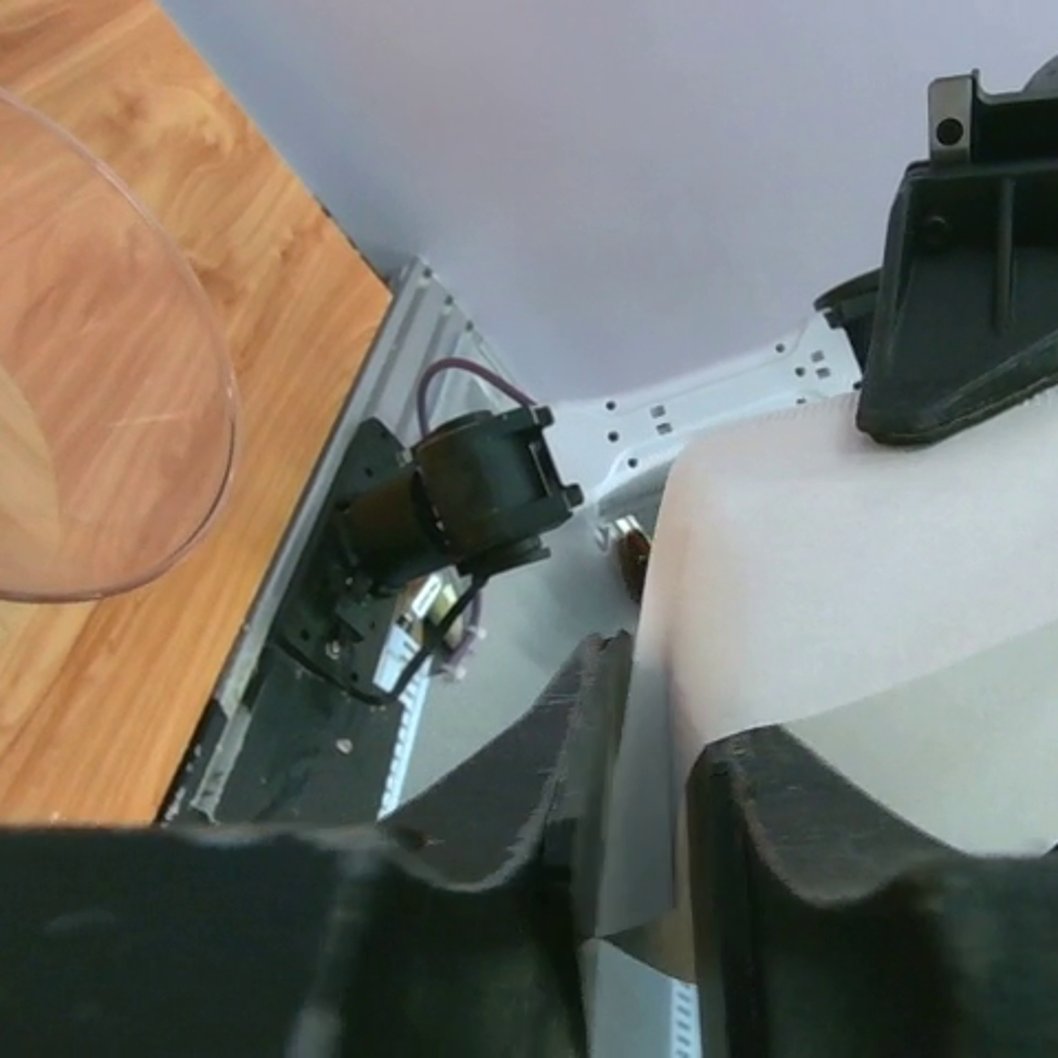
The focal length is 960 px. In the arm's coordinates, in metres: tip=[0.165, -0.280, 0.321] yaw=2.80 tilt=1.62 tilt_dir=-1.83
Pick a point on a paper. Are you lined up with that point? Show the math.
Paper: at (966, 605)
Going straight down, the gripper lands at: (647, 649)
Error right in the picture ≈ 0.008 m
Error up in the picture ≈ -0.006 m (as if seen from straight overhead; perspective puts the point's pixel above the landing spot)
Picture right, in the arm's axes = (cos(yaw), sin(yaw)) = (cos(2.80), sin(2.80)) = (-0.942, 0.335)
Picture up, in the arm's axes = (-sin(yaw), cos(yaw)) = (-0.335, -0.942)
Move = error right × picture right + error up × picture up = 0.008 × (-0.942, 0.335) + (-0.006) × (-0.335, -0.942) = (-0.006, 0.008) m
Target = tip + move = (0.165, -0.280) + (-0.006, 0.008) = (0.159, -0.272) m
Distance to move = √((-0.006)² + 0.008²) = 0.010 m
Lined up (within 0.02 m)? 0.010 < 0.02, so yes
